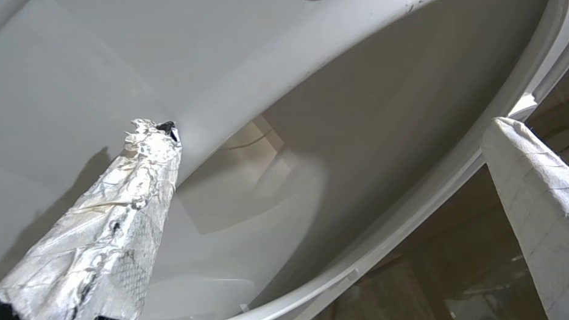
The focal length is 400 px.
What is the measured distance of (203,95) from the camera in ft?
0.404

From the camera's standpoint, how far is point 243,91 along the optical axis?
0.411 feet

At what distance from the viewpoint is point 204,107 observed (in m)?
0.126

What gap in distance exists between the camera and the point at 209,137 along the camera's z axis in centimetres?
13.0

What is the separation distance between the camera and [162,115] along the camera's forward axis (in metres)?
0.124

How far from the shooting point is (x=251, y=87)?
4.91 inches

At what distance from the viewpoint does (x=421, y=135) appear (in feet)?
0.846
